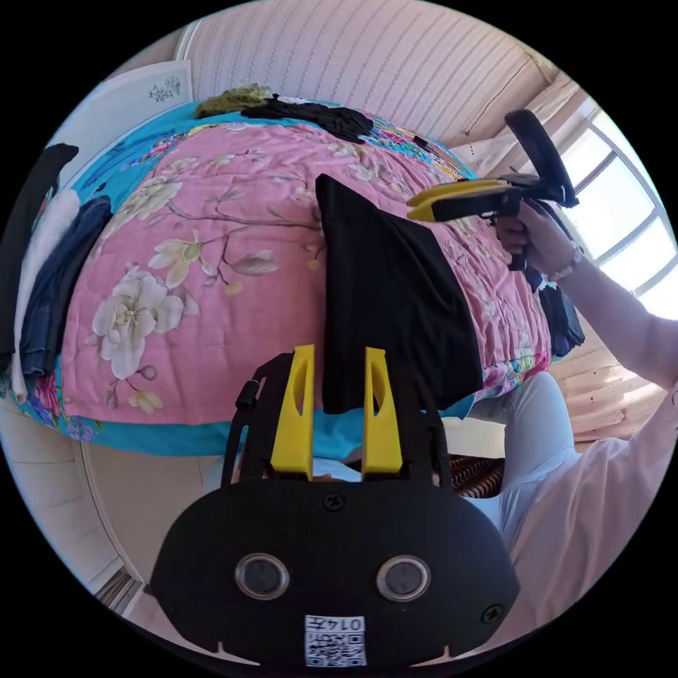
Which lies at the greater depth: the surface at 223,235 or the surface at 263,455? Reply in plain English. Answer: The surface at 223,235, it's more distant.
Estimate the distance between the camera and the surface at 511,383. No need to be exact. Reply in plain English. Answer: 38cm.
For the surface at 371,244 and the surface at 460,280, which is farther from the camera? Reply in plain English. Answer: The surface at 460,280, it's more distant.
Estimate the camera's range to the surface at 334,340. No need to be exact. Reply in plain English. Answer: The surface at 334,340 sits about 19cm away.
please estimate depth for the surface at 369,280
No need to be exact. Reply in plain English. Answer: It's about 23cm away.
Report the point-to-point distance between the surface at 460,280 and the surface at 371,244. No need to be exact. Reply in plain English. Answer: Around 20cm, point to point.
